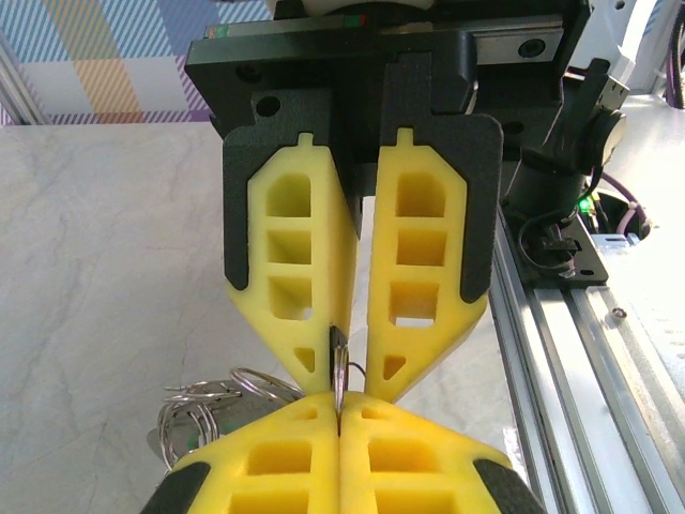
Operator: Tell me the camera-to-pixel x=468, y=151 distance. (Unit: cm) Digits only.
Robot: 8.8
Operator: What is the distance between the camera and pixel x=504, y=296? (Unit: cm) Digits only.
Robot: 35.4
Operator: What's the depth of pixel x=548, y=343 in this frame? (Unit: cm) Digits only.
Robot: 31.5
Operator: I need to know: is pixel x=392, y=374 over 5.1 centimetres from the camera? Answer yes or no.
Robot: yes
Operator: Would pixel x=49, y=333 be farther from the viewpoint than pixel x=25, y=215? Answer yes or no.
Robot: no
